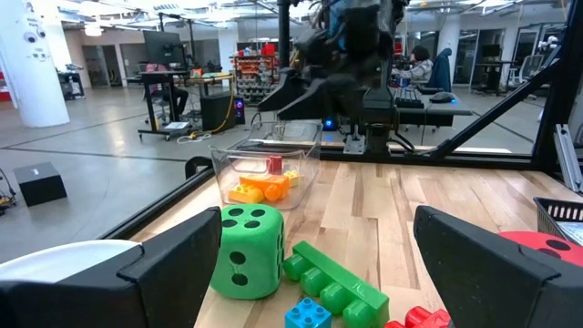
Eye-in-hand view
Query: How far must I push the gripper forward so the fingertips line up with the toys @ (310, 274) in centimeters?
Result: Roughly 16.3 cm ahead of the tips.
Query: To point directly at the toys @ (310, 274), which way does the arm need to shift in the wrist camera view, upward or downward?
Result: Shift down, then it points at the toys @ (310, 274).
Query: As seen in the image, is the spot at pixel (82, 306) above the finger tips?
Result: No.
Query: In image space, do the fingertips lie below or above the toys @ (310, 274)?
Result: The fingertips appear above the toys @ (310, 274) in the shot.
